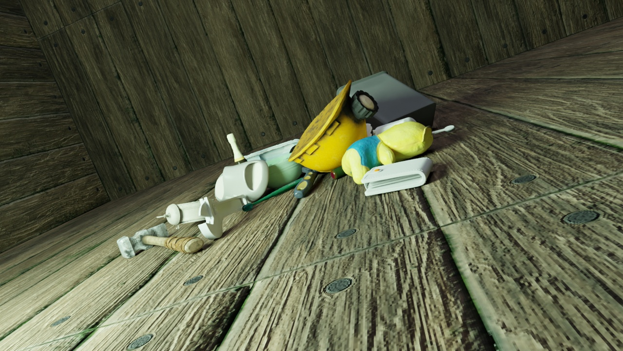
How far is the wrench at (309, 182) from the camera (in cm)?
111.0
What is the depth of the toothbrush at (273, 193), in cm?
111.7
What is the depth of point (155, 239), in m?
0.95
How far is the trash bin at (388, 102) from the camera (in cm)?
129.1
